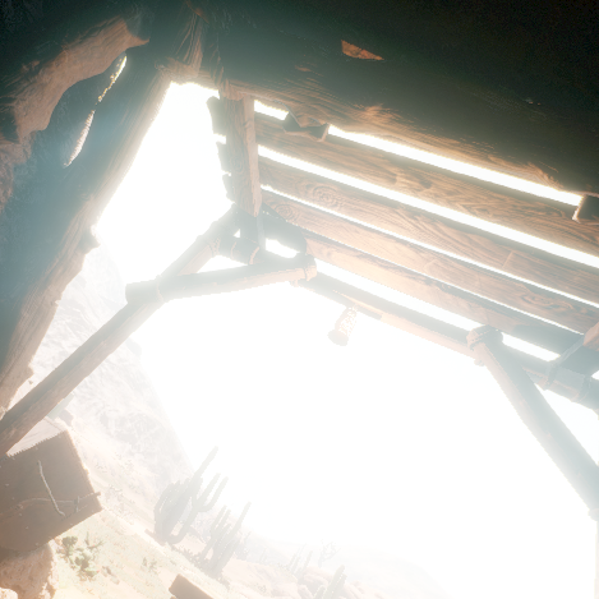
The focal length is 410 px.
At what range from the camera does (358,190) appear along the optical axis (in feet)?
13.3

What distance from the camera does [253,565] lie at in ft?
99.6

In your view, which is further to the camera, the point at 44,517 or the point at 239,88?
the point at 44,517

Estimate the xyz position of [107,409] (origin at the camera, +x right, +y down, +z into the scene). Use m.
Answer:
(-23.76, 13.68, 48.22)

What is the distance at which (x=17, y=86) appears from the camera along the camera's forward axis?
237cm

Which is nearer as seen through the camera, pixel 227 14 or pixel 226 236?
pixel 227 14

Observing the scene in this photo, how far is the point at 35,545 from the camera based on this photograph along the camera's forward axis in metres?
3.86

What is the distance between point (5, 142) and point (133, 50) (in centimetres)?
141

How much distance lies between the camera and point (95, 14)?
272cm

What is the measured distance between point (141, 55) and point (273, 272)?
2332mm

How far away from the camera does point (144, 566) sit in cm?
1087

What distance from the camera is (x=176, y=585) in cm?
410

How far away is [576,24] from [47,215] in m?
3.43

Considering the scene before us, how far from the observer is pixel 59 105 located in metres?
3.05

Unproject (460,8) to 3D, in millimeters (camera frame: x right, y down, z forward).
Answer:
(871, -1581, 2442)

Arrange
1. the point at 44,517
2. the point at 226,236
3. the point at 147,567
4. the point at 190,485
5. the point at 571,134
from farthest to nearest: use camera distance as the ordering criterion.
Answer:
1. the point at 190,485
2. the point at 147,567
3. the point at 226,236
4. the point at 44,517
5. the point at 571,134

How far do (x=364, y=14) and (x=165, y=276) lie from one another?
3.32 m

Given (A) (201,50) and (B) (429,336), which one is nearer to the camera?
(A) (201,50)

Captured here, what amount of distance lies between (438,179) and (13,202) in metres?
3.26

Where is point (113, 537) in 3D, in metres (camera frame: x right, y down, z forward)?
(-5.61, 7.15, 11.40)

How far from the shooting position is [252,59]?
9.77ft

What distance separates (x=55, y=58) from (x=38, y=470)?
3.71 meters

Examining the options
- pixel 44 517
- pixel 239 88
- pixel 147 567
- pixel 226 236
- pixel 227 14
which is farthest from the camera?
pixel 147 567
